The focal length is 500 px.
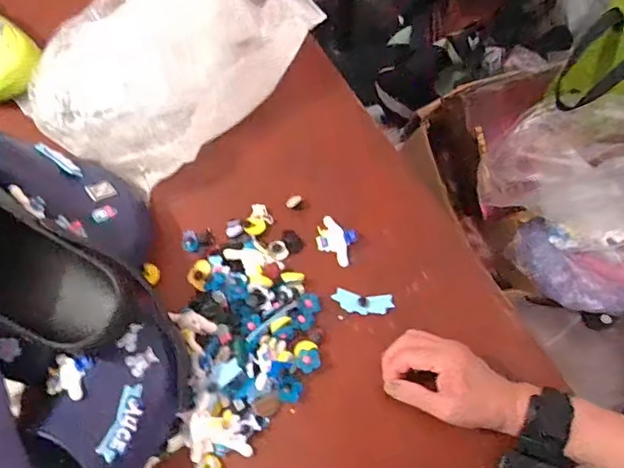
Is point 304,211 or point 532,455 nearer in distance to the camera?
point 532,455

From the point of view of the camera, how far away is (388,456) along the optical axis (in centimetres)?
46.5

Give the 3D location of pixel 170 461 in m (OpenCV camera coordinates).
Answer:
(-0.137, 0.220, 0.472)

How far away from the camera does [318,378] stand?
1.631ft

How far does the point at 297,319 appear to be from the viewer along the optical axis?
1.706ft

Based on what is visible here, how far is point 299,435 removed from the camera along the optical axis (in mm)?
484

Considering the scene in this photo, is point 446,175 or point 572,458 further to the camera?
point 446,175

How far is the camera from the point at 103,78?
0.56m

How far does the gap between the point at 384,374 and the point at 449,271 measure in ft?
0.46

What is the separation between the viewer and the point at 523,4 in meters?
1.09

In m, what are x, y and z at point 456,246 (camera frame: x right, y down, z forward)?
(0.157, 0.015, 0.557)

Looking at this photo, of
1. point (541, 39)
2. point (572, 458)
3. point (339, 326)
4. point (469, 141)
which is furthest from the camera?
point (541, 39)

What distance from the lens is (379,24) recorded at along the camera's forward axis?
4.799 ft

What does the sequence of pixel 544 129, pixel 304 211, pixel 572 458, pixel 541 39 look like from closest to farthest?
pixel 572 458
pixel 304 211
pixel 544 129
pixel 541 39

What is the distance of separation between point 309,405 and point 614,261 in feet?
2.09

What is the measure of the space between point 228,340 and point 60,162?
0.864 feet

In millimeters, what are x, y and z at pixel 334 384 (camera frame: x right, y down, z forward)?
(21, 150, 494)

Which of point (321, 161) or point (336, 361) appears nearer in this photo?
point (336, 361)

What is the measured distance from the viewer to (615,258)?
855 mm

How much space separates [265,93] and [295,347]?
0.31 metres

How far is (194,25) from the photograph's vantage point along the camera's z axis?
0.55 metres

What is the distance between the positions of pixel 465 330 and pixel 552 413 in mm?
112

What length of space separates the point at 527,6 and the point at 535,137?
430 mm
